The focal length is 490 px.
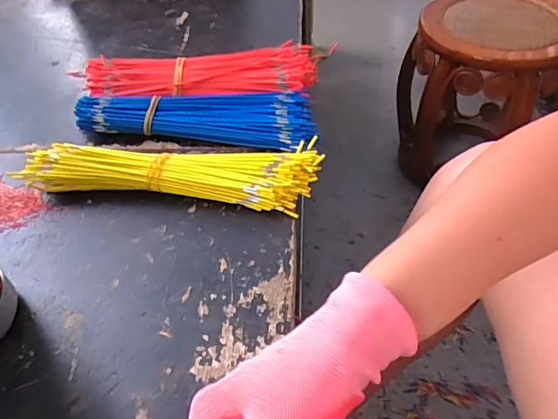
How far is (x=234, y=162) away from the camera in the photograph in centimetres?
43.6

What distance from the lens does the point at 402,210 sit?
1155 millimetres

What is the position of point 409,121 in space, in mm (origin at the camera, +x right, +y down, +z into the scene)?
(316, -213, 1178)

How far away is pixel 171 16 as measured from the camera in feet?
2.272

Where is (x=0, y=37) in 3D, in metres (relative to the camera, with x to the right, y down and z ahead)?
(-0.395, -0.244, 0.692)

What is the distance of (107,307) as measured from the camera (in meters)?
0.371

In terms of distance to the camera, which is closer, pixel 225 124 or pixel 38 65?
pixel 225 124

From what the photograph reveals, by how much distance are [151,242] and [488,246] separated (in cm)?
26.2

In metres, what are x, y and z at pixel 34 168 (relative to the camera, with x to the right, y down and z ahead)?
(-0.223, -0.038, 0.444)

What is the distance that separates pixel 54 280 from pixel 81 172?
0.335 feet

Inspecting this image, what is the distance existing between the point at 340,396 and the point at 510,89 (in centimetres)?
88.2

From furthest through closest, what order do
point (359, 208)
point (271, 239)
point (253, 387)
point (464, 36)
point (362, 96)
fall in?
point (362, 96) > point (359, 208) > point (464, 36) > point (271, 239) > point (253, 387)

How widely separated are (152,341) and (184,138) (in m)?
0.218

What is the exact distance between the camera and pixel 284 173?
426mm

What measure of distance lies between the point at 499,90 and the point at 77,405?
0.908 metres

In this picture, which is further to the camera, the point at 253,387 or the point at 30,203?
the point at 30,203

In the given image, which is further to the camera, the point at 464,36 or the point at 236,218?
the point at 464,36

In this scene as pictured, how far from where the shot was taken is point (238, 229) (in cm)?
41.0

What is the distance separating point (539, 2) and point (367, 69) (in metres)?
0.618

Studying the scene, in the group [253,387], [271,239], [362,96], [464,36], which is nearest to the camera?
[253,387]

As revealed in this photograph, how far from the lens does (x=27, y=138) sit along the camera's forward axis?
523mm

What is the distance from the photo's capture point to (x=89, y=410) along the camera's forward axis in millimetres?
318

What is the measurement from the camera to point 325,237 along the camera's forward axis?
1105 mm
